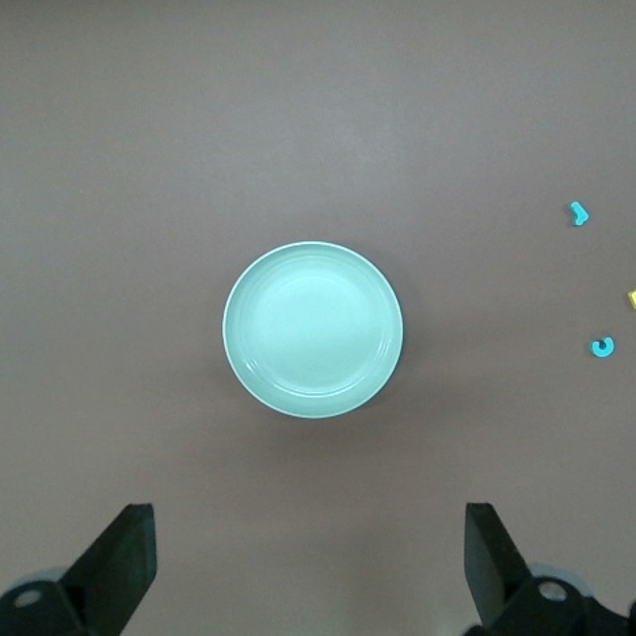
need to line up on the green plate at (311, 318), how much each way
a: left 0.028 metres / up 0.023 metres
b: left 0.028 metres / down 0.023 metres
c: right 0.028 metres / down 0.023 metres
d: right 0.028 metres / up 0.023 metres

a

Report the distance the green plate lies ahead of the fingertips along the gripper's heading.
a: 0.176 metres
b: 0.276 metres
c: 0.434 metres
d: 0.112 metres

c

